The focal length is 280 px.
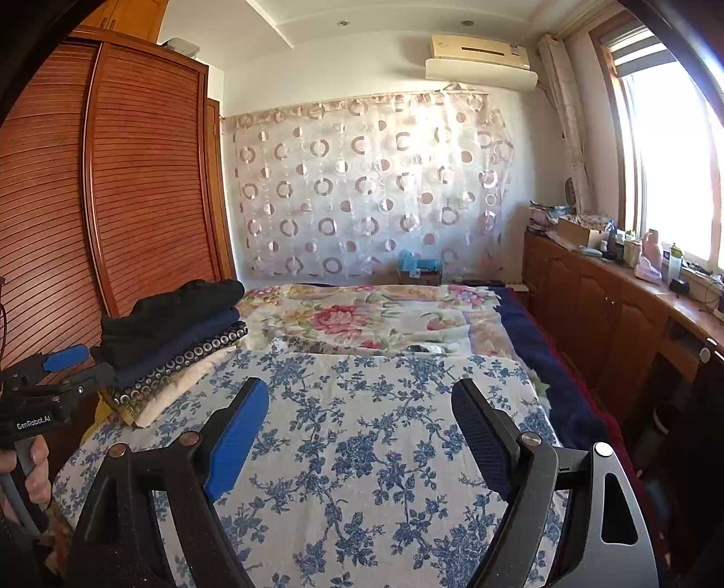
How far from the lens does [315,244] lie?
2.052 meters

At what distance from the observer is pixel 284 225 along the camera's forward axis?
2.024m

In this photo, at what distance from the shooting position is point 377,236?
1.985 m

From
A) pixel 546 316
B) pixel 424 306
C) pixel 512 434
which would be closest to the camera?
pixel 512 434

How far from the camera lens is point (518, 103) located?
146.1cm

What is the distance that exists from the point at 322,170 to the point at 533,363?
1.773 metres

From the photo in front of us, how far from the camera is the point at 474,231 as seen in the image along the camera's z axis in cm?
187.8

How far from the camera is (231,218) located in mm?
2045

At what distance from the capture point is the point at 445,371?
1.291 feet

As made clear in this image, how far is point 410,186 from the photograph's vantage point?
5.986 feet

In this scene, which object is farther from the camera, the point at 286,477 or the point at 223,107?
the point at 223,107

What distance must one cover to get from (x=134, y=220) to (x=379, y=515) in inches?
40.92

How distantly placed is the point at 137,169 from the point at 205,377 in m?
0.845

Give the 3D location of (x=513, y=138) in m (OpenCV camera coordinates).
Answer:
(1.109, -1.228, 1.578)

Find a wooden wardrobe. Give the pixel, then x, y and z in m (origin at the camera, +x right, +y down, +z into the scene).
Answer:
[136,181], at (-0.767, -0.433, 0.676)

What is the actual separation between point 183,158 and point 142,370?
3.477 feet

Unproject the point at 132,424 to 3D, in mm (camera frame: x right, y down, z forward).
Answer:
(-307, 158, 268)

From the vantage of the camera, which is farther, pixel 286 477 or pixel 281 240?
pixel 281 240
